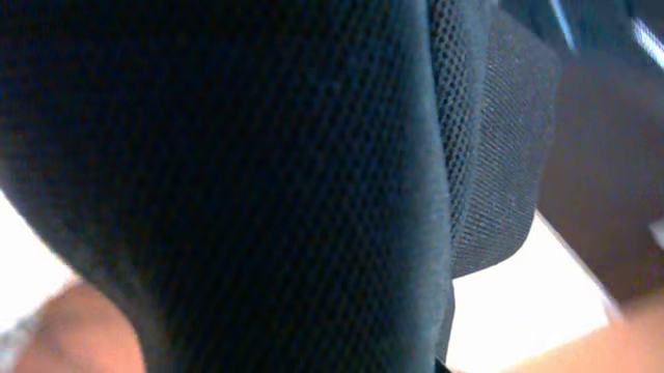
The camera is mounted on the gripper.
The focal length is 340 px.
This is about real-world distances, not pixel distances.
Measure how far the point at <578, 338> and the point at <76, 359> are from each other. A rough figure will do. Use a full sentence.
In the real scene, the point at <578, 338> and the point at <76, 359> are separated by 38 inches, point to point.
Of the point at <498, 280> and the point at <5, 221>, is the latter farther from the camera? Write 1 for yes and 0 for no.
0
Measure how much further back the point at <578, 338> is relative to the point at <570, 302>. A rough figure will do. Use a full sentence.
From the viewpoint, the point at <578, 338> is farther than the point at <570, 302> by approximately 5 inches.
How far back from the lens is the point at <62, 352>? A rough figure will do. Use a full sentence.
In camera coordinates, the point at <62, 352> has a depth of 12 inches.
Looking at this photo, what's the depth of the point at <76, 359>? A rough figure will do. Use a full sentence.
The point at <76, 359> appears at a camera distance of 12 inches.
the depth at the point at <582, 359>? A rough figure will do. Use a full sentence.
Judging by eye, the point at <582, 359> is 30 inches from the camera.
